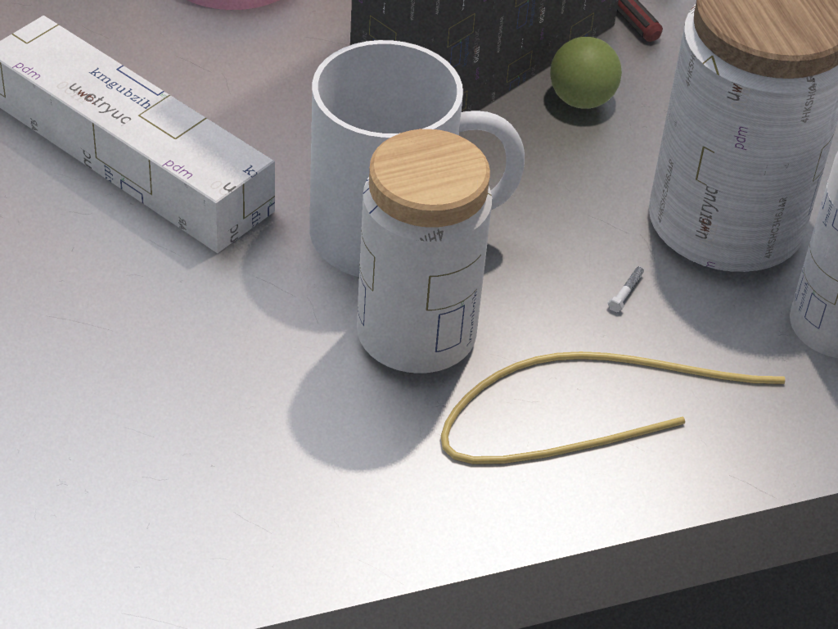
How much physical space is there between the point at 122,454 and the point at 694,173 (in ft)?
1.101

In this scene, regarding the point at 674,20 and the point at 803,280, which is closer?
the point at 803,280

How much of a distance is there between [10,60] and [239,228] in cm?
17.1

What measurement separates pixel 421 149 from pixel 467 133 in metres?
0.199

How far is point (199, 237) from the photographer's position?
40.71 inches

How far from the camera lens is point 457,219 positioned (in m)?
0.900

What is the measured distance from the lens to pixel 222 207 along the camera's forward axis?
39.78 inches

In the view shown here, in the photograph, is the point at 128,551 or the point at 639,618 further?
the point at 128,551

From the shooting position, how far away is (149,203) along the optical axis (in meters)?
1.050

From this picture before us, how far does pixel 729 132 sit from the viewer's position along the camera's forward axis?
3.181ft

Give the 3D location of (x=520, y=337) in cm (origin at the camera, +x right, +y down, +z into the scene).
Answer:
(5.4, 1.2, 100.1)

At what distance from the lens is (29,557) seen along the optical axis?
34.88 inches

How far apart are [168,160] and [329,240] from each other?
0.098 meters

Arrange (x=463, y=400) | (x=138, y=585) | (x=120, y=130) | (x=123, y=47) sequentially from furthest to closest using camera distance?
1. (x=123, y=47)
2. (x=120, y=130)
3. (x=463, y=400)
4. (x=138, y=585)

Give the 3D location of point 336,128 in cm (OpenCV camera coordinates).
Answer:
(-4.2, -9.5, 95.9)

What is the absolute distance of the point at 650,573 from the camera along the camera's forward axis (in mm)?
547

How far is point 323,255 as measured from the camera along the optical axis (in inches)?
40.62
